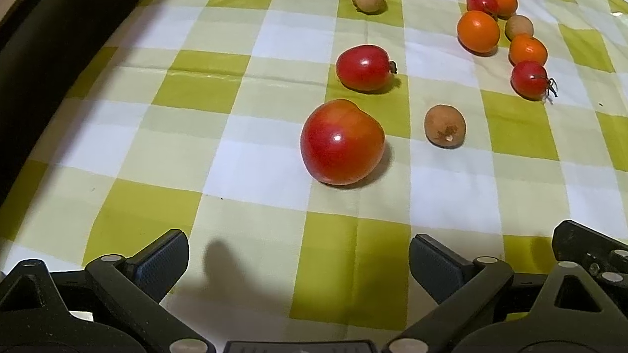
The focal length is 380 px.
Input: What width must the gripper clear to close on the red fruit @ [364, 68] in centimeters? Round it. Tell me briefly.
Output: 3 centimeters
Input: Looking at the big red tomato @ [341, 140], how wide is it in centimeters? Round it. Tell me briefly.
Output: My estimate is 4 centimeters.
